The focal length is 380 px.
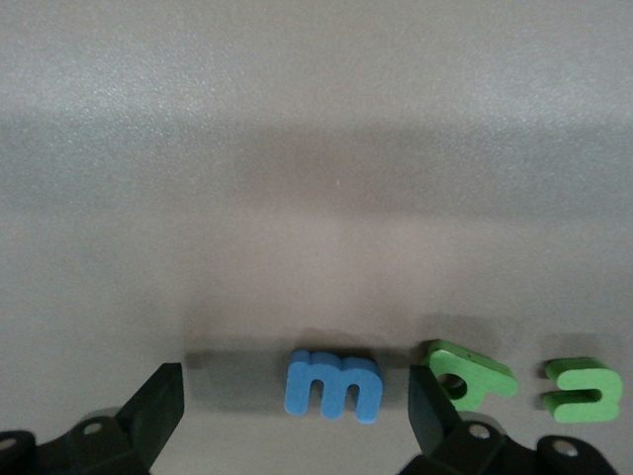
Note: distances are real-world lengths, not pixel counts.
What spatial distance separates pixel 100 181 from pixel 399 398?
0.456 feet

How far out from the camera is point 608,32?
0.385 ft

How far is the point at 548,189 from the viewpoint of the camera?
0.428 feet

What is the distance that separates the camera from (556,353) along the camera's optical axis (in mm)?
147

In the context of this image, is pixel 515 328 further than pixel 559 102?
Yes

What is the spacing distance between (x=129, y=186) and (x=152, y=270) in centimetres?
3.2

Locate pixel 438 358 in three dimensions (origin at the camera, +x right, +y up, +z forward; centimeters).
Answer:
(4.4, -4.3, 14.0)

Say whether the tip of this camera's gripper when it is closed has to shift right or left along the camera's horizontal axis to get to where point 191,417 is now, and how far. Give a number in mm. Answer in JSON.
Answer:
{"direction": "left", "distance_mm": 43}

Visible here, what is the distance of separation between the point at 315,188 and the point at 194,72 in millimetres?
54

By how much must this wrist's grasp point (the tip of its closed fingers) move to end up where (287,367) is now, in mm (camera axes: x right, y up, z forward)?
(-2, 13, -13)

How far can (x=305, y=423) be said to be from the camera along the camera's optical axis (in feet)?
0.518

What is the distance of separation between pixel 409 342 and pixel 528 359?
47mm

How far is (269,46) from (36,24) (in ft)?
0.244

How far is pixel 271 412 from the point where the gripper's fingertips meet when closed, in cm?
1.4

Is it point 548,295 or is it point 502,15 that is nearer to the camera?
point 502,15

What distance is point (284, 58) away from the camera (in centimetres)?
12.2

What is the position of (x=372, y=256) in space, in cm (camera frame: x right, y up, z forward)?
(1.9, -0.5, 13.8)

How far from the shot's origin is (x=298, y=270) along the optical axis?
140mm

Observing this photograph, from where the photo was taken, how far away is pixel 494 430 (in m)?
0.104

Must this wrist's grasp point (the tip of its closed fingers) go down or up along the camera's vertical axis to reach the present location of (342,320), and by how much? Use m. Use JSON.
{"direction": "up", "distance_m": 0.033}

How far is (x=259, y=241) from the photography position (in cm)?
13.8

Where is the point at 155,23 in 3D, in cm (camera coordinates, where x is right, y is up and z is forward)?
(-5.2, 6.9, 12.0)

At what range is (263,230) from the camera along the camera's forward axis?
0.448 ft

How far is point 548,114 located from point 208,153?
11.3cm

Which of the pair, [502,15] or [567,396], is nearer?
[502,15]
